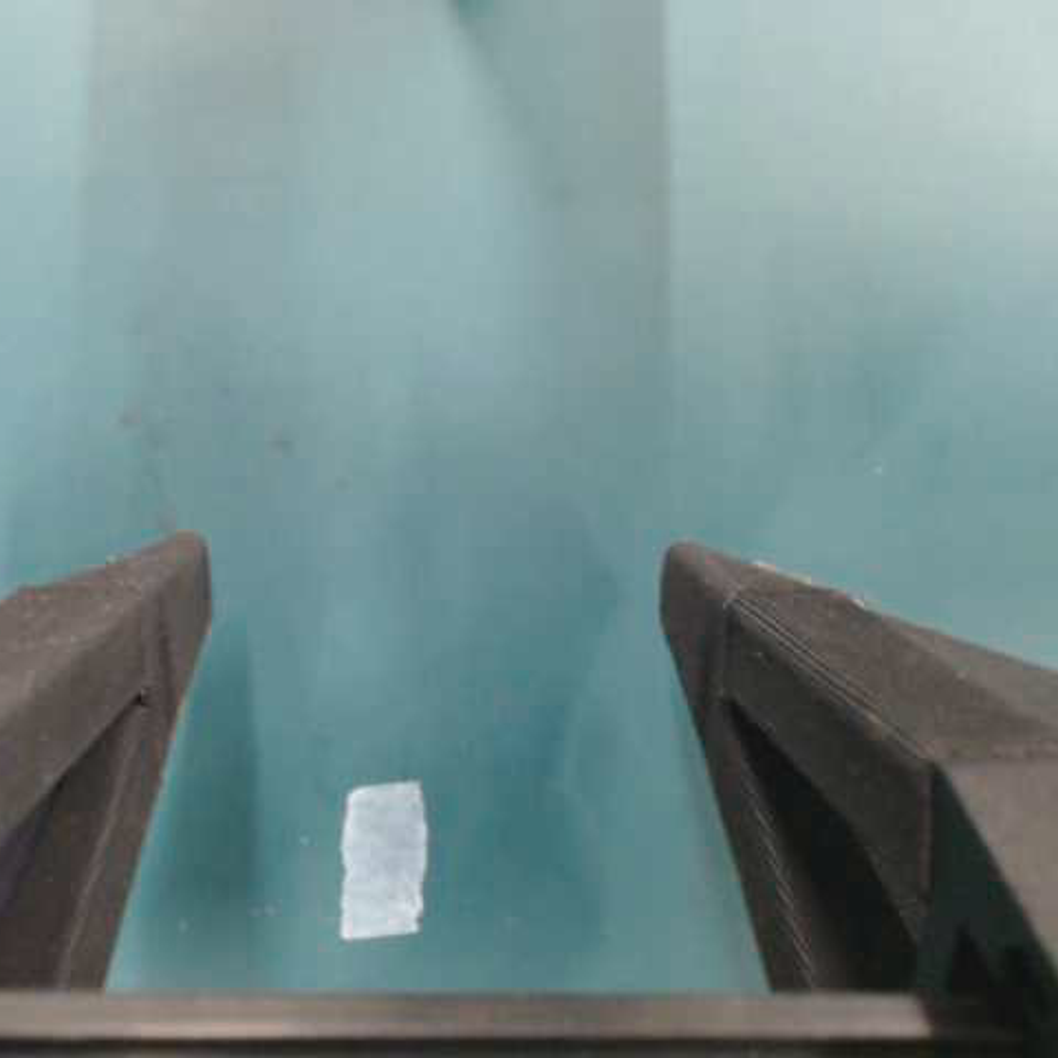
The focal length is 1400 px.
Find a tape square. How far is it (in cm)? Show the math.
Location: (384, 856)
Edges: (384, 783), (384, 937)
Size in the image = 937 − 783 = 154 px
Physical size ≈ 1.9 cm
Distance = focal length × physical size / size in the image = 1400 × 1.9 / 154 = 17.3 cm
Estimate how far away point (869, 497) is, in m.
0.18
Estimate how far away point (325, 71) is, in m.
0.18
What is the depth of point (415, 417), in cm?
18.0
